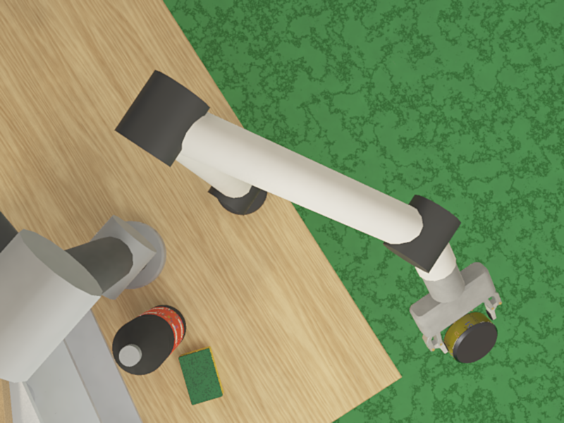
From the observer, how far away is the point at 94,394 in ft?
4.24

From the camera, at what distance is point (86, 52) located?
1326mm

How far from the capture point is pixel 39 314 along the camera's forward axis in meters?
0.61

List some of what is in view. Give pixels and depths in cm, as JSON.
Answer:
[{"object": "can", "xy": [471, 338], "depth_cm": 108.1}]

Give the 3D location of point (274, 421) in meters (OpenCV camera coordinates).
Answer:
(-0.014, 0.403, 1.305)

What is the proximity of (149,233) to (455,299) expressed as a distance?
1.910 feet

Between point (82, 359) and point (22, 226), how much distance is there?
0.919 ft

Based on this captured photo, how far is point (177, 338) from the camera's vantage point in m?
1.19

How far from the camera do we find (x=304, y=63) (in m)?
2.27

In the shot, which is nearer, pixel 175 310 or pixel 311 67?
pixel 175 310

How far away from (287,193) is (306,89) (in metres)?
1.48

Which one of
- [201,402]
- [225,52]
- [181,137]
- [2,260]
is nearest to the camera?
[2,260]

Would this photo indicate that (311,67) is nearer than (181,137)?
No

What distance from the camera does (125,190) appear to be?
131.7 centimetres

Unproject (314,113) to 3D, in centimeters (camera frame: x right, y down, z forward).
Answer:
(10.7, -32.8, 226.4)

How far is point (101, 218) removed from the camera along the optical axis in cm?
131.5

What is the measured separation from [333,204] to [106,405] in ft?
2.31

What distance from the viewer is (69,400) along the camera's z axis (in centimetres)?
108.7
